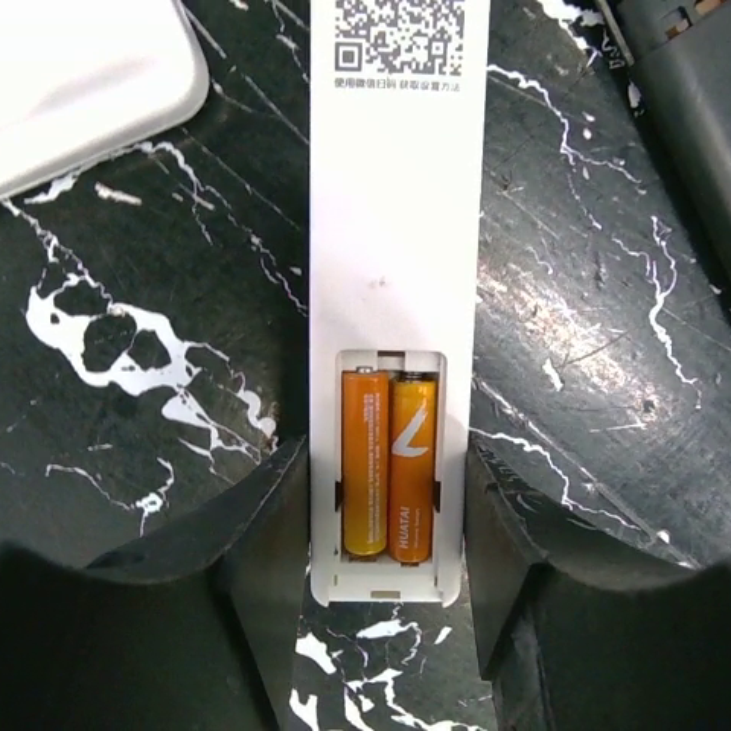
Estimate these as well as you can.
Best lateral move for the gripper to line up with the white slab at (26, 76): left.
Horizontal move in the image needed to bring the white slab at (26, 76) to the remote at (395, 183): right.
